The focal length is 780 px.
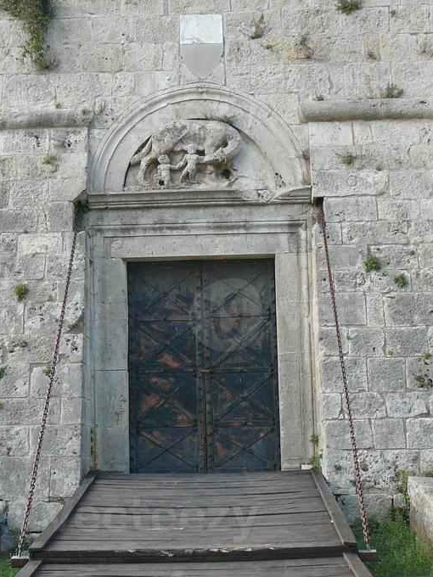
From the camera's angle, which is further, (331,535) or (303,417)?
(303,417)

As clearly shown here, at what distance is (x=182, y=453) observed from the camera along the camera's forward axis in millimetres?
6772

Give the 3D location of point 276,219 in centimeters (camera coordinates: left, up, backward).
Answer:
(-53, 61, -697)

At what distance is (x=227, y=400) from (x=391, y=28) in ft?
12.1

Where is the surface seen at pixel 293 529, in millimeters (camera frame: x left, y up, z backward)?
(-511, -1604, -5106)

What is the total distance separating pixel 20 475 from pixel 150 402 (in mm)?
1298

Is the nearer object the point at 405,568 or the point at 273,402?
the point at 405,568

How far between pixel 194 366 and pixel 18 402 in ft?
5.19

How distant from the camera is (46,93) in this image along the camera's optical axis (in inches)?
279

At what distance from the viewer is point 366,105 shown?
22.9ft

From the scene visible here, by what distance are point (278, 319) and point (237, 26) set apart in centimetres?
272

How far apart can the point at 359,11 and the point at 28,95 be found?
10.2ft

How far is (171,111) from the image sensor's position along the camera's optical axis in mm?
7090

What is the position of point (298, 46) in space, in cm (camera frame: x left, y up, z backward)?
(-74, 220, -721)

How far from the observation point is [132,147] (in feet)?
23.1

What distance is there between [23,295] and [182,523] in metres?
2.49

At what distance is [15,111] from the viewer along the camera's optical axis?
7.01 metres

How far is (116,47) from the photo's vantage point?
719cm

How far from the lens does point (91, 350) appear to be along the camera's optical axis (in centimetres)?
670

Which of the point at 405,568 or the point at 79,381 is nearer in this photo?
the point at 405,568

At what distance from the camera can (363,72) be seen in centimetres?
715
